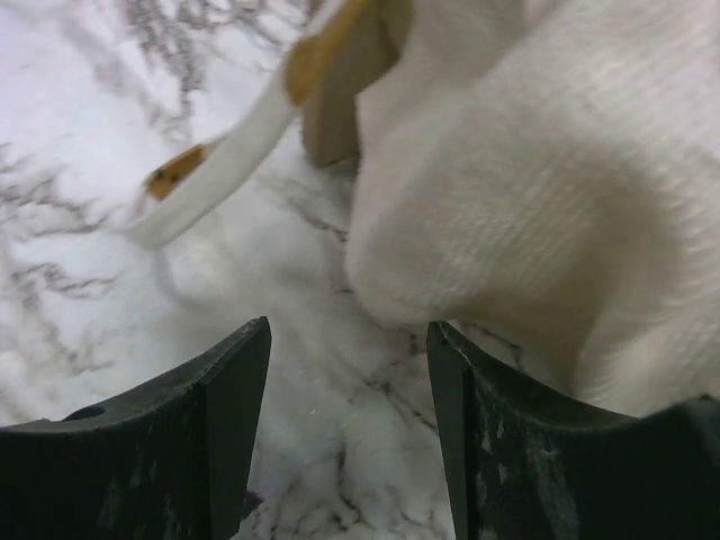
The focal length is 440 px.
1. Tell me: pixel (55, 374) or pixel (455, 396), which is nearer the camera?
Pixel (455, 396)
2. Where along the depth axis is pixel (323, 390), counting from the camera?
Approx. 167 millimeters
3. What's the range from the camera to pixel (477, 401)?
Approx. 84 millimeters
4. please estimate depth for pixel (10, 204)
Approx. 171 millimeters
